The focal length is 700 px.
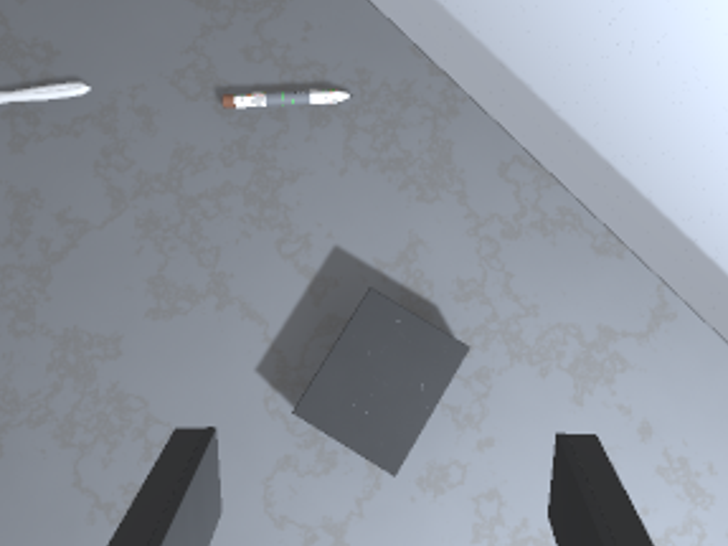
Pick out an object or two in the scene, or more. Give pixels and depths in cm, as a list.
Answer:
- pen (282,97): 49.3 cm
- box (381,382): 42.6 cm

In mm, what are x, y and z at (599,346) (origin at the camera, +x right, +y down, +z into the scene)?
(160, 50, 465)

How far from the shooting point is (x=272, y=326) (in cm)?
47.3

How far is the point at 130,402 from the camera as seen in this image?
1.529 ft

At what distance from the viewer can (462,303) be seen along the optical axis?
1.550ft

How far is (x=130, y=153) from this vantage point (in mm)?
498

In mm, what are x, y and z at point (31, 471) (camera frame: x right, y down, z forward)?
(-211, 127, 460)

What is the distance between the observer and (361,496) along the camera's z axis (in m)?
0.451

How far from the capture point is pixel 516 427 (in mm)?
456

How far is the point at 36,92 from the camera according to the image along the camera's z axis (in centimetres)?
50.0

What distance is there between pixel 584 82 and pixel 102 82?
0.589 meters

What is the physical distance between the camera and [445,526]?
446mm
